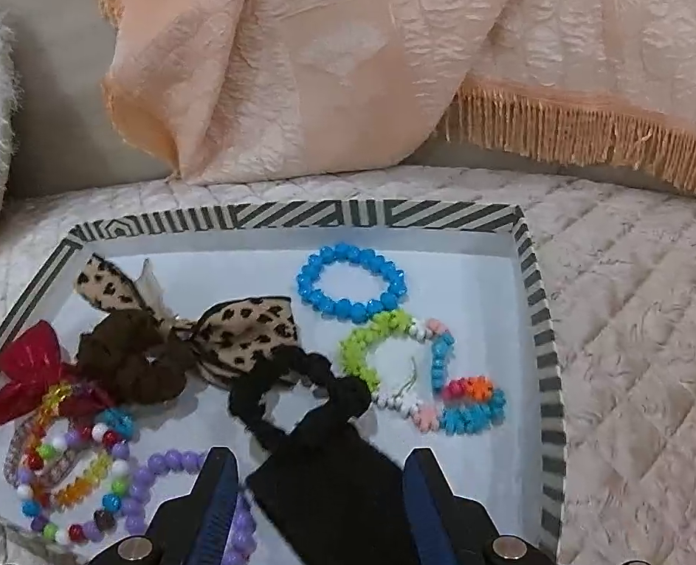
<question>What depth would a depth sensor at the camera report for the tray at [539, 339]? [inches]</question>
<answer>About 8 inches</answer>
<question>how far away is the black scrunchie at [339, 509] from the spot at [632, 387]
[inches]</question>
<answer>About 6 inches</answer>
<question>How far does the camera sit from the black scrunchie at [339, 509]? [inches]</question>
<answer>About 6 inches</answer>
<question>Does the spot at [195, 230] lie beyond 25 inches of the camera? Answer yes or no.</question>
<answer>No</answer>
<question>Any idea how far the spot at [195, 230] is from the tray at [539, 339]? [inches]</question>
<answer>About 9 inches</answer>
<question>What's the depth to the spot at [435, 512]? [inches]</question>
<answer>About 3 inches</answer>
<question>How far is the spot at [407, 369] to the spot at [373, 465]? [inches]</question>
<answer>About 3 inches</answer>
